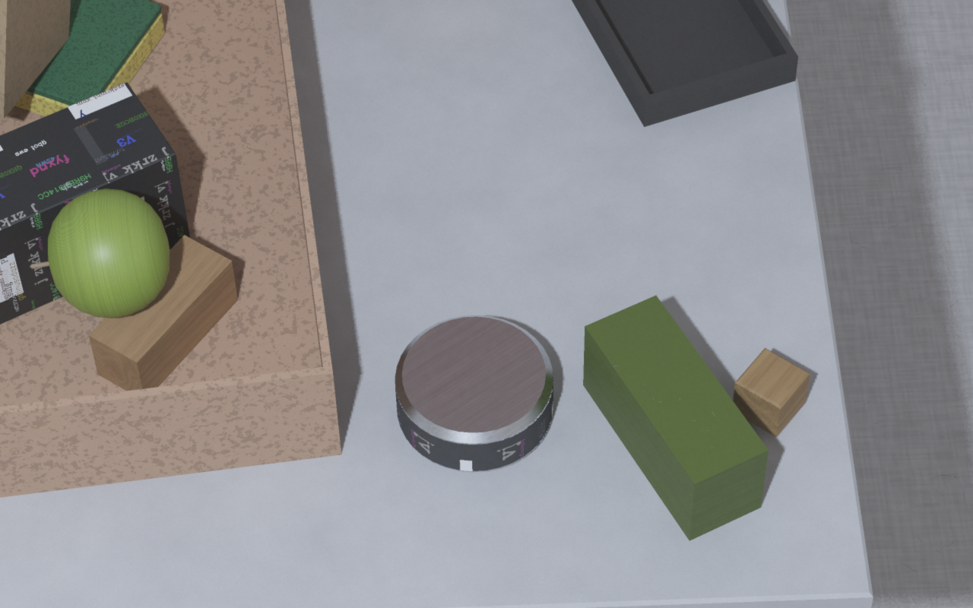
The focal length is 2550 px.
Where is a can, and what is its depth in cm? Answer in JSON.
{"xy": [474, 393], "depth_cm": 135.8}
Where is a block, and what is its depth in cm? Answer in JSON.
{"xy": [674, 417], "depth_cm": 132.3}
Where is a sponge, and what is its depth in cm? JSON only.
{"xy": [96, 52], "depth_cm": 152.3}
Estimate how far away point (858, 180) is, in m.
2.419
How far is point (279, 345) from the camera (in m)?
1.419
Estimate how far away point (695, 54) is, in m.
1.549
